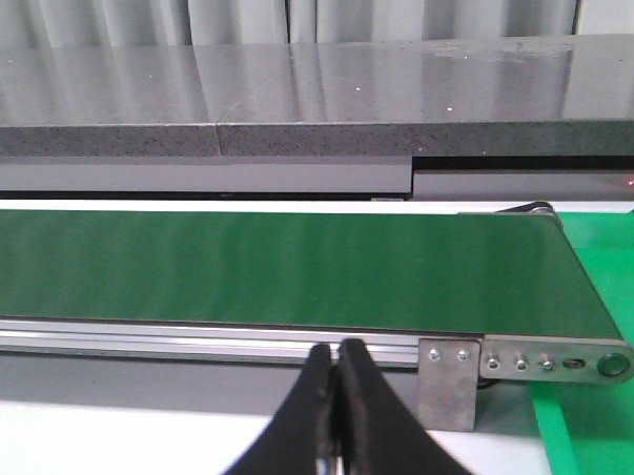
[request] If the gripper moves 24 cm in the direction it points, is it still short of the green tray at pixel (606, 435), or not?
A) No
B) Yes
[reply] A
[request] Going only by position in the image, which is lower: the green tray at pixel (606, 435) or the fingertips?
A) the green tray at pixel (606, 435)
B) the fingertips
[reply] A
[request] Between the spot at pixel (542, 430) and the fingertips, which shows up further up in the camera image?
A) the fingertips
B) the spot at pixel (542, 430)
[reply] A
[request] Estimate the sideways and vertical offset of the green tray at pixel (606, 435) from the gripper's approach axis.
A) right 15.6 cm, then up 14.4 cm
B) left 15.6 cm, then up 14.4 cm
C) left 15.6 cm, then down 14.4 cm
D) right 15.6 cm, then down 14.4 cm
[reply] D
